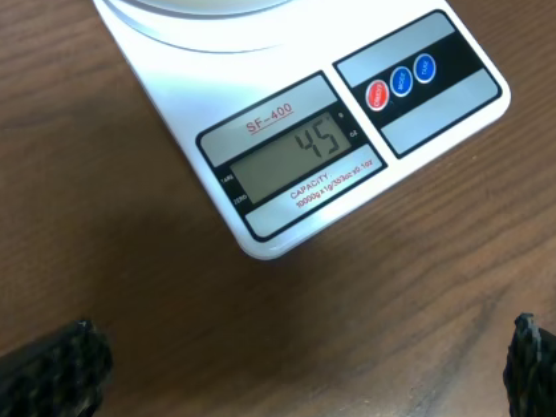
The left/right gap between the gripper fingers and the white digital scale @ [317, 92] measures 4 millimetres right.
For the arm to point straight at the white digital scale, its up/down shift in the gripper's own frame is 29 millimetres up.
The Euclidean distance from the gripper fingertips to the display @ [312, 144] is 112 millimetres.
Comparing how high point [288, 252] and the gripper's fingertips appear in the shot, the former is higher.
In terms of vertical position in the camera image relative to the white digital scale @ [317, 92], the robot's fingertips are further down.
